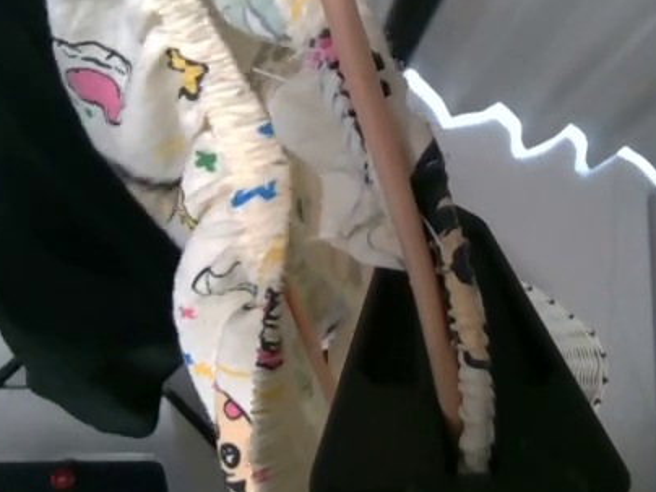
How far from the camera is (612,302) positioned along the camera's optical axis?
4.103 feet

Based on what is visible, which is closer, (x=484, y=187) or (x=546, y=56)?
(x=546, y=56)

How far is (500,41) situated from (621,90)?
296 millimetres

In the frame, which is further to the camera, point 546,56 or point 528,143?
point 528,143

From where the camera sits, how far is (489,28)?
988mm

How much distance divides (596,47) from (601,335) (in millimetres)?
683

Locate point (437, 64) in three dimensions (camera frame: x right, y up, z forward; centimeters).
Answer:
(24.6, 40.8, 115.6)

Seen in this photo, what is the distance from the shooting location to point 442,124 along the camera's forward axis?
4.197ft

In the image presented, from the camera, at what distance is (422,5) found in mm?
978

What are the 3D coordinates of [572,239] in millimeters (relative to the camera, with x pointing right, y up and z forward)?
(616, 16, 1270)

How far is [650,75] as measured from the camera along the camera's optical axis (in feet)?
3.257

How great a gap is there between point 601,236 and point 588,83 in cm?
41.7

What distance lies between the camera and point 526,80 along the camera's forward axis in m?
1.116

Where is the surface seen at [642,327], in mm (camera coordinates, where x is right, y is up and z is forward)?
(795, -206, 1254)

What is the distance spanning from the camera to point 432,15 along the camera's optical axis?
100.7 centimetres

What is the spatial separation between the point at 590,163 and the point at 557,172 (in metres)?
0.100

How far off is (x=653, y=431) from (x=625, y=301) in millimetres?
323

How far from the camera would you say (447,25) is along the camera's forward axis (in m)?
1.020

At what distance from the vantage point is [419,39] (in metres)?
1.081

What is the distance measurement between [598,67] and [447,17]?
32.3 centimetres
